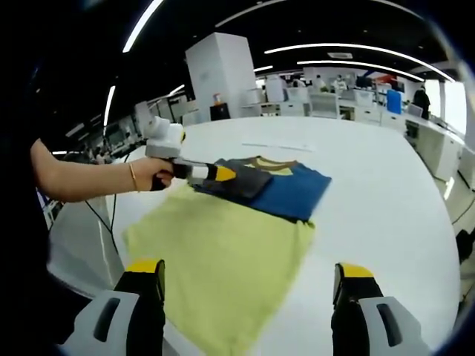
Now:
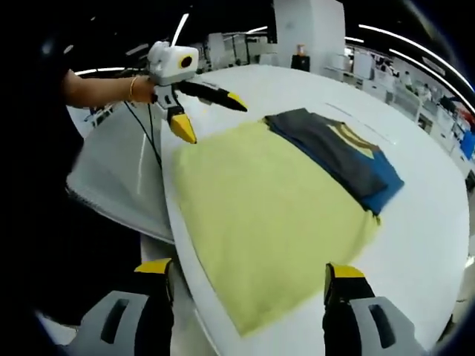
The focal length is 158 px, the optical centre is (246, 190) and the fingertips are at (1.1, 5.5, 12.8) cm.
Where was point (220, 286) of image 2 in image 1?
[187, 331]
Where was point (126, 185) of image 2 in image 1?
[95, 269]
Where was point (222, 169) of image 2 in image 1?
[162, 238]
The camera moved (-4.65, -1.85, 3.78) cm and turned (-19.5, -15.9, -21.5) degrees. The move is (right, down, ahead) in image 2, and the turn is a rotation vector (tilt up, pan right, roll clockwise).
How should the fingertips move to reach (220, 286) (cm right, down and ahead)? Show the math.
Match in image 1: (187, 331)
Lens distortion: too large to triangulate
Estimated depth ≈ 15.4 cm
Right of the camera ≈ -3.0 cm
Down from the camera ≈ 10.9 cm
Offset = (right, down, depth) - fingertips = (-3.0, 10.9, 15.4) - (1.1, 5.5, 12.8) = (-4.1, 5.4, 2.6) cm
Between the fingers? no
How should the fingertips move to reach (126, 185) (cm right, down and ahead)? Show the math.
Match in image 1: (95, 269)
Lens distortion: too large to triangulate
Estimated depth ≈ 21.2 cm
Right of the camera ≈ -20.4 cm
Down from the camera ≈ -1.0 cm
Offset = (right, down, depth) - fingertips = (-20.4, -1.0, 21.2) - (1.1, 5.5, 12.8) = (-21.5, -6.5, 8.4) cm
Between the fingers? no
